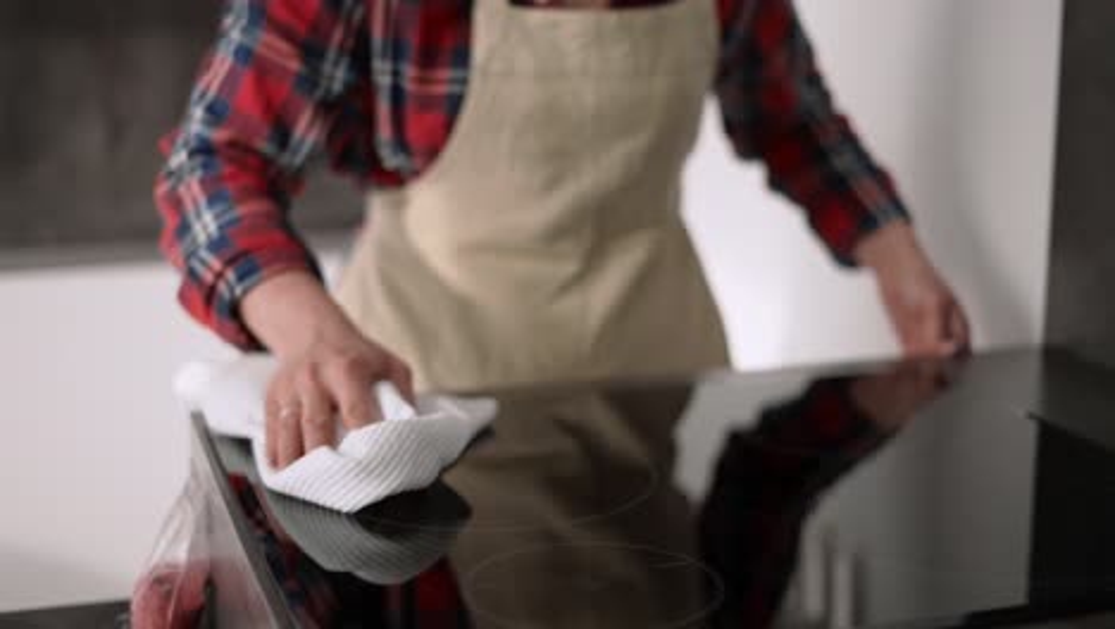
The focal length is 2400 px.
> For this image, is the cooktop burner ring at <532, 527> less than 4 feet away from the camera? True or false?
False
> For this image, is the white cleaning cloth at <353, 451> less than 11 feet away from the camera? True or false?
True
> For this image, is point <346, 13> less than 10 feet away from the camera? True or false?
True
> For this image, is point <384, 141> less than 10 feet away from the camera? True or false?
True
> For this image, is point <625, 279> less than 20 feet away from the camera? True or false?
True
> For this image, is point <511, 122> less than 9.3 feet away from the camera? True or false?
True
